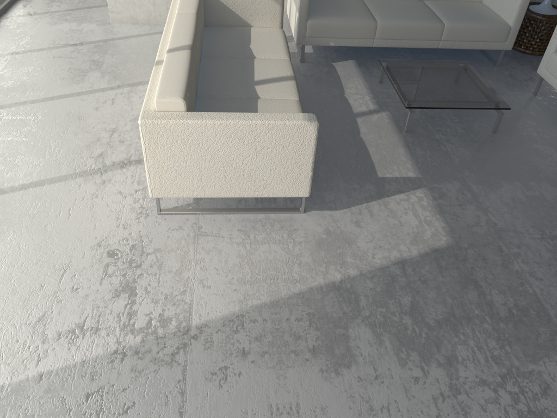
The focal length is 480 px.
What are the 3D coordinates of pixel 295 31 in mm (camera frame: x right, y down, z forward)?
(137, -1465, 3991)

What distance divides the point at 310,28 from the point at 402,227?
2.08 m

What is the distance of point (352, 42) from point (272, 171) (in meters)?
2.15

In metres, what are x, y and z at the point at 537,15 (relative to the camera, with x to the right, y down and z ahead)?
(2.31, -1.73, 4.31)

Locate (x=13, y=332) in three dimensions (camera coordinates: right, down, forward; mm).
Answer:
(-1065, 495, 1938)

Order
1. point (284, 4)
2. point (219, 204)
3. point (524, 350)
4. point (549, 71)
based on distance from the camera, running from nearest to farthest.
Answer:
1. point (524, 350)
2. point (219, 204)
3. point (549, 71)
4. point (284, 4)

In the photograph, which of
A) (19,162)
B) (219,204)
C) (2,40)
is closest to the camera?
(219,204)

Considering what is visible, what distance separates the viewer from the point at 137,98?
11.4ft

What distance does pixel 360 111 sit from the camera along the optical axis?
3.50m

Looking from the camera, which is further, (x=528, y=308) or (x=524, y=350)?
(x=528, y=308)

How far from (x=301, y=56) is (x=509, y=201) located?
2116mm

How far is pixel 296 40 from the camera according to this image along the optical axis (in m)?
3.95

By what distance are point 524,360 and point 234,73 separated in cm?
219

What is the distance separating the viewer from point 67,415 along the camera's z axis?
1.69 m

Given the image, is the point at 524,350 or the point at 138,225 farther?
the point at 138,225

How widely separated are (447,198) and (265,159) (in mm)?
1154

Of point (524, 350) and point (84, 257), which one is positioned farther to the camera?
point (84, 257)

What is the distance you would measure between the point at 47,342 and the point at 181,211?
35.5 inches

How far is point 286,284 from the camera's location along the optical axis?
7.23 ft

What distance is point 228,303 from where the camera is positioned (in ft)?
6.91

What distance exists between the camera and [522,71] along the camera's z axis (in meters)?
4.21

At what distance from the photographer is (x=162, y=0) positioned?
14.6ft

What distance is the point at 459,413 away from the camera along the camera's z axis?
1.78m
